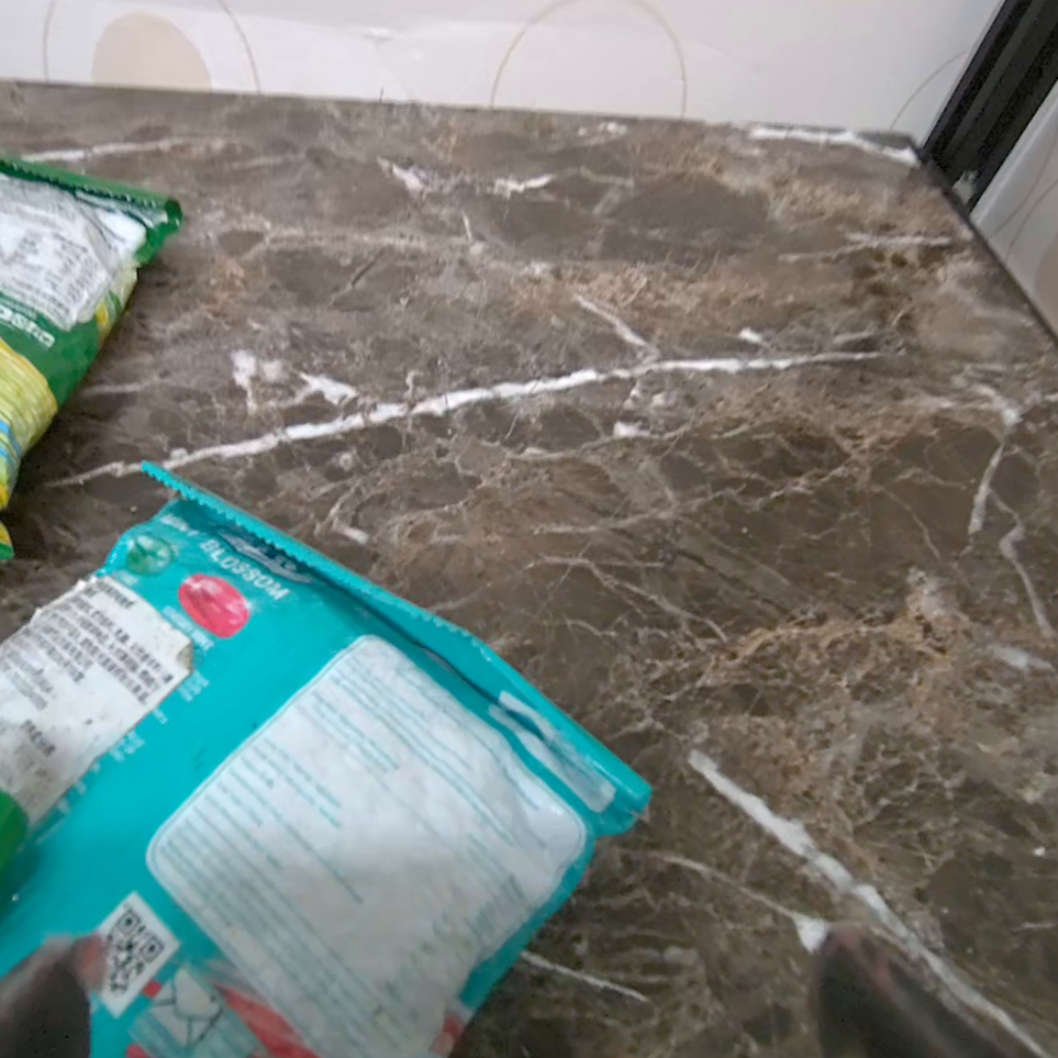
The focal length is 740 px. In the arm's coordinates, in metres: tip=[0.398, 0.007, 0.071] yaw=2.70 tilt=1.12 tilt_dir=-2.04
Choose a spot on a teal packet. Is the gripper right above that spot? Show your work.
Teal packet: at (311, 816)
Going straight down, the gripper lands at: (429, 1013)
Offset right in the picture ≈ -0.021 m
Offset up in the picture ≈ 0.026 m
Picture right, in the arm's axes = (cos(yaw), sin(yaw)) = (cos(2.70), sin(2.70)) = (-0.904, 0.427)
Picture up, in the arm's axes = (-sin(yaw), cos(yaw)) = (-0.427, -0.904)
Move = offset right · picture right + offset up · picture up = -0.021 · (-0.904, 0.427) + 0.026 · (-0.427, -0.904) = (0.008, -0.032) m
Goal = tip + move = (0.398, 0.007) + (0.008, -0.032) = (0.406, -0.025) m
Distance to move = √(0.008² + (-0.032)²) = 0.033 m
Lined up (within 0.02 m)? 0.033 ≥ 0.02, so no
